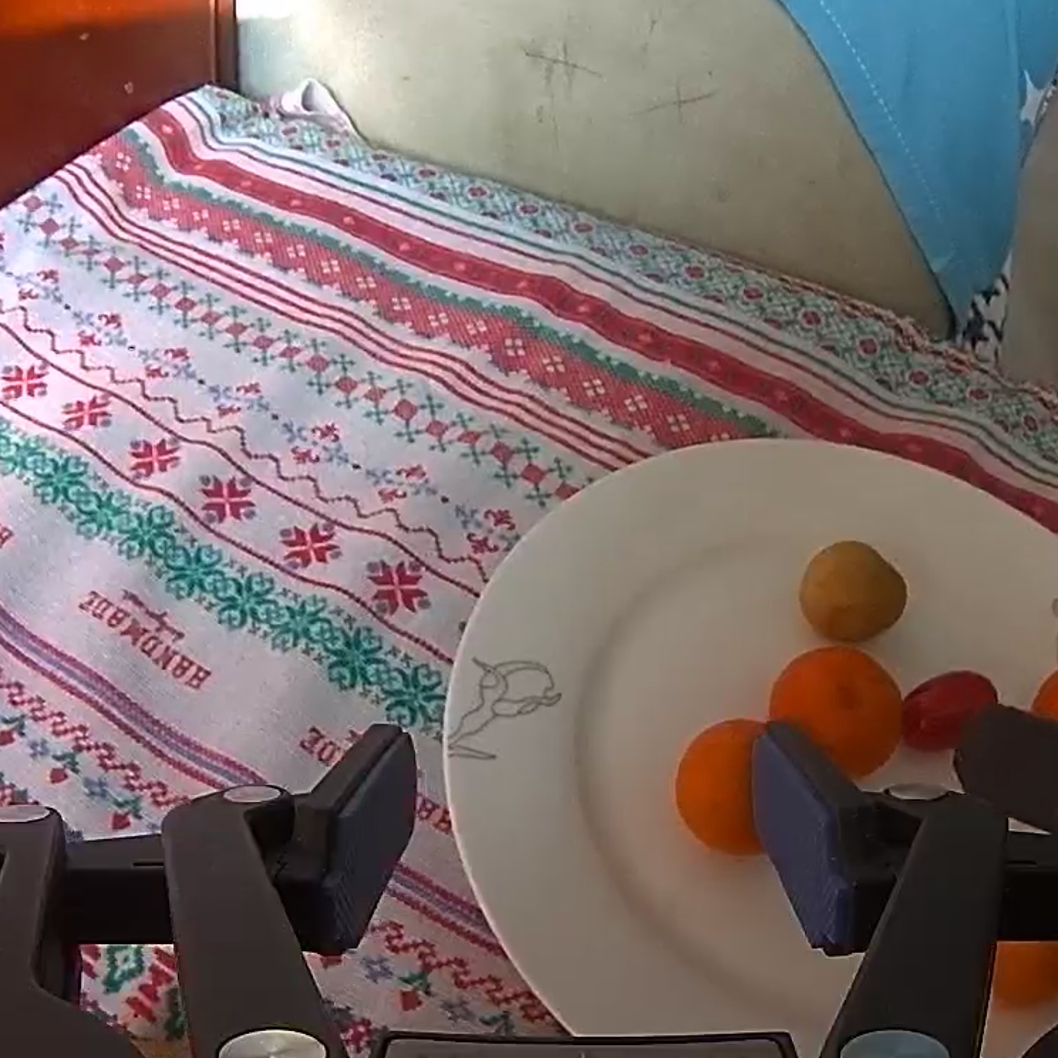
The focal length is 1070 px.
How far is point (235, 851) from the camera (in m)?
0.09
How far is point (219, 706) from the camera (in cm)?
23.4
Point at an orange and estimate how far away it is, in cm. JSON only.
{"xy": [834, 693], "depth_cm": 23.3}
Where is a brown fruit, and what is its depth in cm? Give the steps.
Location: (849, 597)
Opposite edges: (813, 557), (886, 631)
Apparent span = √((886 − 813)² + (631 − 557)²) = 104 px
True span ≈ 2.7 cm
Depth = focal length × true span ÷ apparent span = 1070 × 2.7 ÷ 104 = 27.8 cm
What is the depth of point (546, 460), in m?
0.31
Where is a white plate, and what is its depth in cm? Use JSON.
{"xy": [643, 616], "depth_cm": 26.7}
